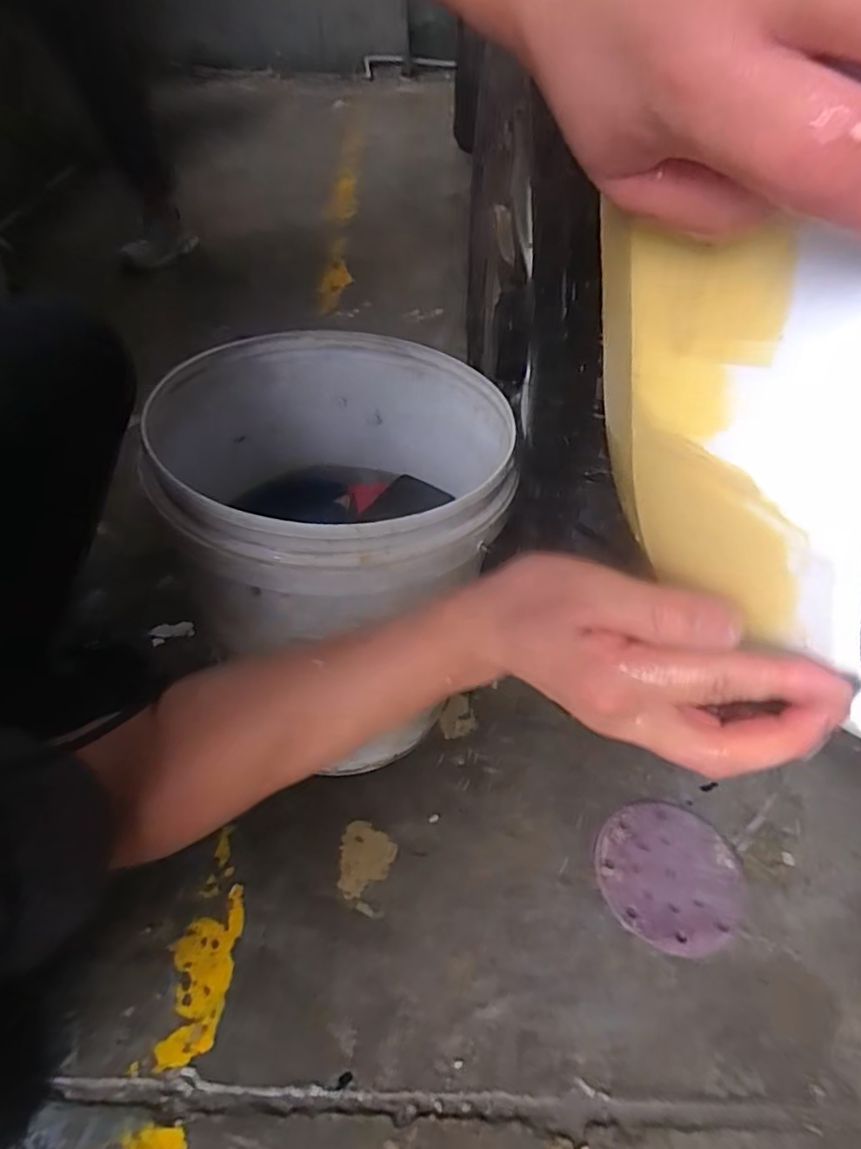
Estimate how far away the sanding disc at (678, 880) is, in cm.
62.6
